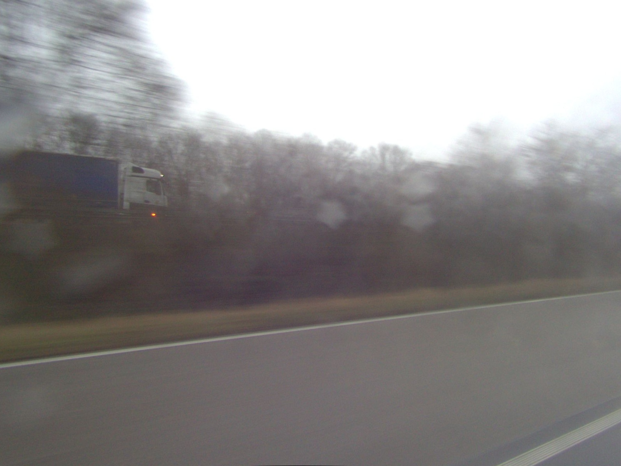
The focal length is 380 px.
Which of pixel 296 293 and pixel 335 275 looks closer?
pixel 296 293

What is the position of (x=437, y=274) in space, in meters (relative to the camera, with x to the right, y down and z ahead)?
(4.98, 1.55, 15.06)

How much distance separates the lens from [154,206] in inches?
385

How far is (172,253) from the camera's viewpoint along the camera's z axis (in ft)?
32.1

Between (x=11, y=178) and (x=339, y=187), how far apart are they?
8.93 metres

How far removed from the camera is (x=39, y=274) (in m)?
8.45

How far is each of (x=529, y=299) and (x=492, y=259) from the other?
6660 millimetres

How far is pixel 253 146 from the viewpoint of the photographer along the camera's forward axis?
12.2 metres

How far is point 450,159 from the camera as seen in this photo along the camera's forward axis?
1588 centimetres

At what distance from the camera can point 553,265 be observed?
1845 centimetres

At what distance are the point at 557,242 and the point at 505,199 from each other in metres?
3.16

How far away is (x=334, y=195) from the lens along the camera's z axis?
1150 cm

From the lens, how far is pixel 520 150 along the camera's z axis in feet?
66.7

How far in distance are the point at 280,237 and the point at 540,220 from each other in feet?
42.5

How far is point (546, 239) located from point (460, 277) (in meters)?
6.08

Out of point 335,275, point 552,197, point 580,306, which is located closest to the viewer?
point 580,306

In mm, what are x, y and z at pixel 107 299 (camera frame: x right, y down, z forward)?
(-5136, 1617, 9527)

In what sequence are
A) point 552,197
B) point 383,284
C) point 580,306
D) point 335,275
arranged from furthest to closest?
point 552,197 > point 383,284 > point 335,275 > point 580,306

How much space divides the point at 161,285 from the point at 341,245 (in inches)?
218

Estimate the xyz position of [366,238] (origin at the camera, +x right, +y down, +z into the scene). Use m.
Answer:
(1.98, 0.18, 13.46)

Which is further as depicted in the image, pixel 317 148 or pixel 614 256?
pixel 614 256

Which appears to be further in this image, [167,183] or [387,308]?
[167,183]

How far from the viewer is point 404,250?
13.9 metres
